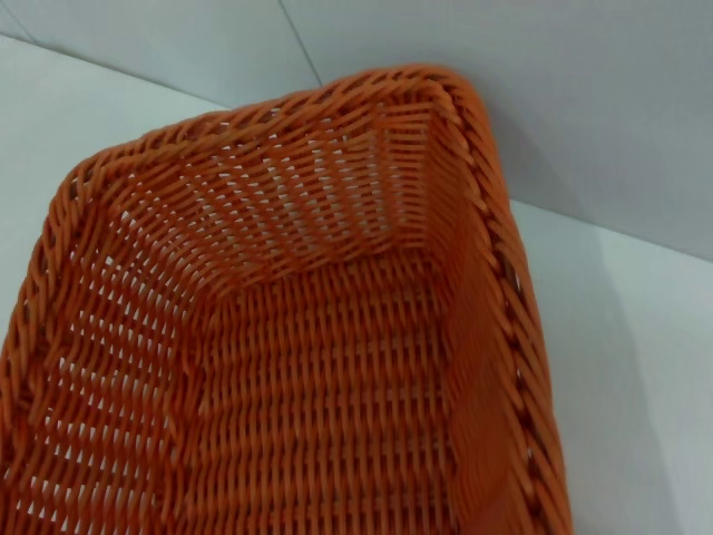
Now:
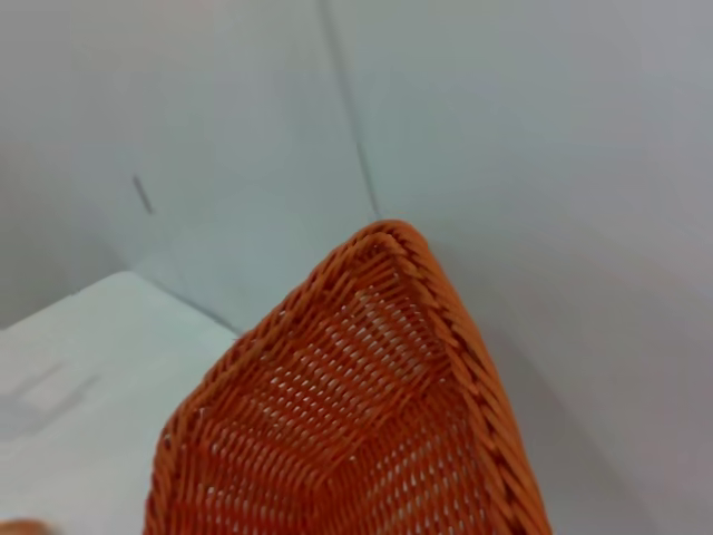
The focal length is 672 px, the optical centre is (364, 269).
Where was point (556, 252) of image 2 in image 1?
out of view
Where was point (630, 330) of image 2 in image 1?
out of view
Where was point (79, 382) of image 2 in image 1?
out of view
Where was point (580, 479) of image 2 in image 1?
[521, 114]
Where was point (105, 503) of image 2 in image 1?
out of view
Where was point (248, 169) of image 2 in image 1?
out of view
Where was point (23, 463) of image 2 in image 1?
out of view
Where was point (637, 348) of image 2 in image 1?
out of view
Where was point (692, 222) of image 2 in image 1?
out of view
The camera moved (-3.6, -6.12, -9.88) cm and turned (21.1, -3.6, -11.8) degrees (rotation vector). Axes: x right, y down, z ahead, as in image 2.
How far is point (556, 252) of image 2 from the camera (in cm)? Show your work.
Same point in image 1: out of view, so can't triangulate
Estimated depth ≈ 30.3 cm
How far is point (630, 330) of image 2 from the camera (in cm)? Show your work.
Same point in image 1: out of view, so can't triangulate
Estimated depth ≈ 29.5 cm
